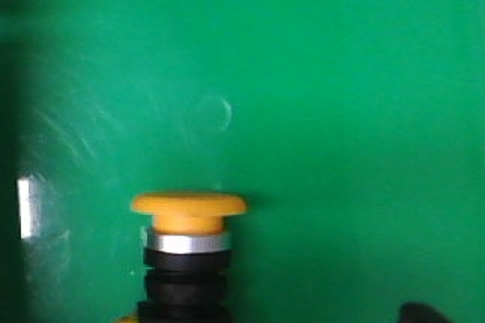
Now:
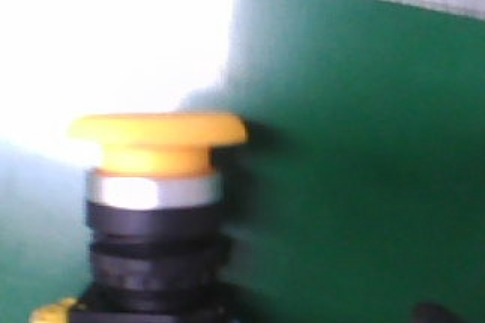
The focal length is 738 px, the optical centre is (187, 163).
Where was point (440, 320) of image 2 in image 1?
on the gripper
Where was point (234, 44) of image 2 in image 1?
out of view
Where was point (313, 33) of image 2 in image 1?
out of view
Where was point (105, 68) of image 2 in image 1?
out of view
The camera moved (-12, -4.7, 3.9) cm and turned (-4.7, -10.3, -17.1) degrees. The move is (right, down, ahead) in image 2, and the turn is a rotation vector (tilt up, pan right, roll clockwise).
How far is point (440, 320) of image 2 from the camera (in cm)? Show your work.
Match in image 1: it moves with the camera, so can't triangulate
Estimated depth ≈ 11.2 cm
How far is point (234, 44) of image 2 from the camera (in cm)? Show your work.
Match in image 1: out of view, so can't triangulate
Estimated depth ≈ 17.6 cm
